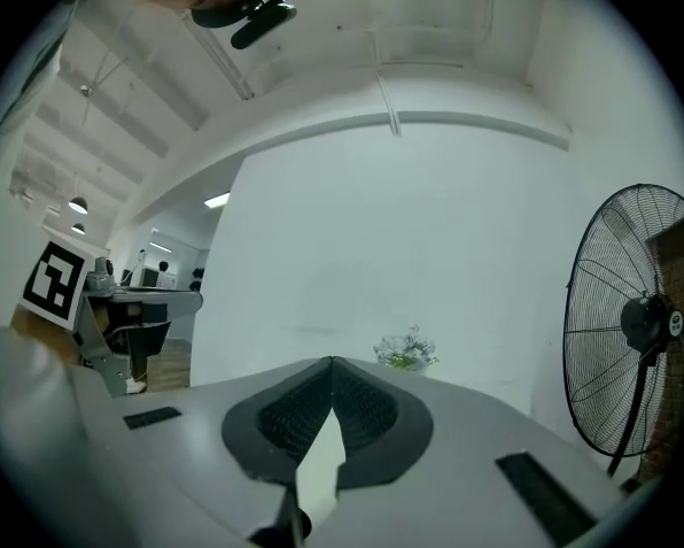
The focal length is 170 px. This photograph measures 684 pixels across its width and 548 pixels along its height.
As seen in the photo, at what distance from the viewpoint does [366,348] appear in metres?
0.527

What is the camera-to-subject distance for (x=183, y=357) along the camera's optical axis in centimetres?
213.0

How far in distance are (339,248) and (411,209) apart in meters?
0.314

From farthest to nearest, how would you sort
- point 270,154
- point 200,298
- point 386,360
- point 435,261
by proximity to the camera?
point 270,154, point 435,261, point 386,360, point 200,298

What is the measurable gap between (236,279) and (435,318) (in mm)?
821

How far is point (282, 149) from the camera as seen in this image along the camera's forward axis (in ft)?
3.025

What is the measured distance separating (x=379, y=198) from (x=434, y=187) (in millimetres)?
232

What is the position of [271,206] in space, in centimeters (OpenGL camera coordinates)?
(-35.0, 34.0, -79.3)

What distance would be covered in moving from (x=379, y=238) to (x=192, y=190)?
77.35 inches

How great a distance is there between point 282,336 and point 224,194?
3030mm

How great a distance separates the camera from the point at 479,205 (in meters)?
0.554

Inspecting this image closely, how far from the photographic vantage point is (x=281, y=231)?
2.397ft

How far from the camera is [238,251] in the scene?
2.531 feet

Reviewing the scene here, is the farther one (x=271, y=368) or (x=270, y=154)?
(x=270, y=154)

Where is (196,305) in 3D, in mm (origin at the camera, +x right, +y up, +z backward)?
(-171, -37, -166)

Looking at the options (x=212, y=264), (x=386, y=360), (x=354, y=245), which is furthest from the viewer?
(x=212, y=264)

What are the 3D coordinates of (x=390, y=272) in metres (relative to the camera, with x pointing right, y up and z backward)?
(0.164, 0.004, -0.573)

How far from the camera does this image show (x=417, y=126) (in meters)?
0.730

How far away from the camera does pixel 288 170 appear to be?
2.758ft

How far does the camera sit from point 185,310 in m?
0.151

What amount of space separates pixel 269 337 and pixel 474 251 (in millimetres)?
814

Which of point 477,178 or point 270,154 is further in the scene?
point 270,154

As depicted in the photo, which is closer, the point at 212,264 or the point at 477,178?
the point at 477,178
